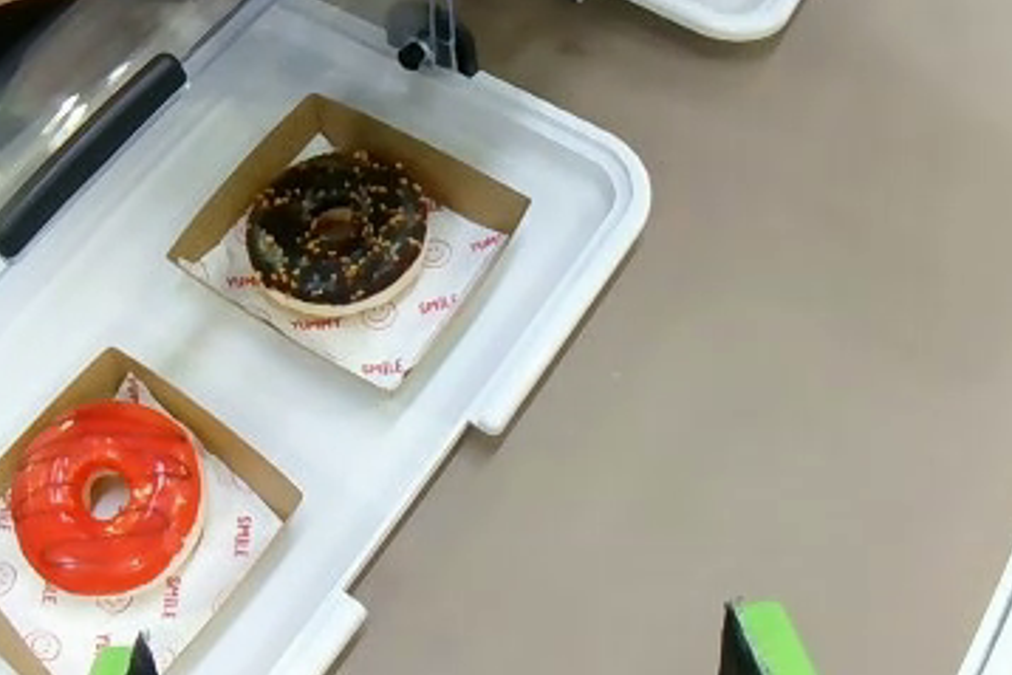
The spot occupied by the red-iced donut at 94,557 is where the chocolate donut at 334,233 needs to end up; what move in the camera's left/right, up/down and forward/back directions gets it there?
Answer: 104 mm left, 152 mm down, 78 mm back
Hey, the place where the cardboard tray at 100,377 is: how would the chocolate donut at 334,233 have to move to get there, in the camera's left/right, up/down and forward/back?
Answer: 113 mm left, 72 mm down, 32 mm back
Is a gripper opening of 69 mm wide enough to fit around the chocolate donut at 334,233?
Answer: No
